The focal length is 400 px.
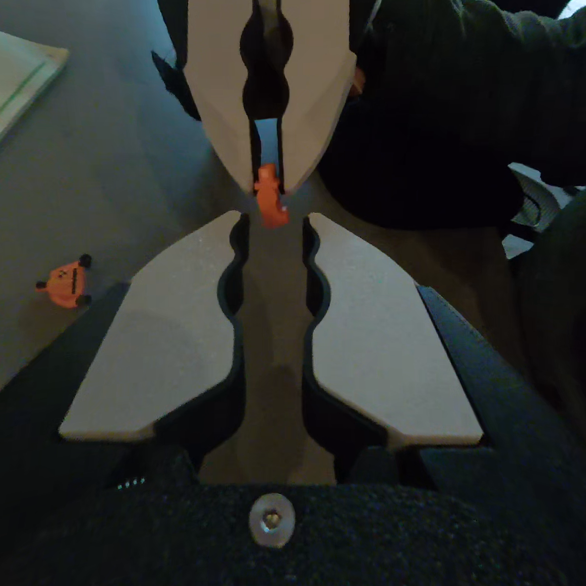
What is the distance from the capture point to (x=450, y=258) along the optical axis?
0.922 ft

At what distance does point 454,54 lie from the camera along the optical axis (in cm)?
25.8

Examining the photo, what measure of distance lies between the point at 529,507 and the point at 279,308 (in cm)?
16.0

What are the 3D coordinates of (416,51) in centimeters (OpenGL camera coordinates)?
(8.2, 16.2, -25.1)

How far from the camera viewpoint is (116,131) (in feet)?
0.765

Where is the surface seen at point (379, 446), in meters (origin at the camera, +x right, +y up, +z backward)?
(0.014, -0.024, -0.068)

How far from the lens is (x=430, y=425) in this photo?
6.9cm

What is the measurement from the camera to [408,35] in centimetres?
24.4

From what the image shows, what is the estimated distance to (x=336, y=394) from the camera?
2.84 inches

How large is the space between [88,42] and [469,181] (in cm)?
30.2

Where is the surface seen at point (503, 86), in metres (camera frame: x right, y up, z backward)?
(0.152, 0.151, -0.278)

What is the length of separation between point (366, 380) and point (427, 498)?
0.072 feet

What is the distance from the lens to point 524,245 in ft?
1.358

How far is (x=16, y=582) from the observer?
0.153 ft

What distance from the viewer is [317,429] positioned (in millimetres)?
78

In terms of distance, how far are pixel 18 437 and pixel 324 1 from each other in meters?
0.162
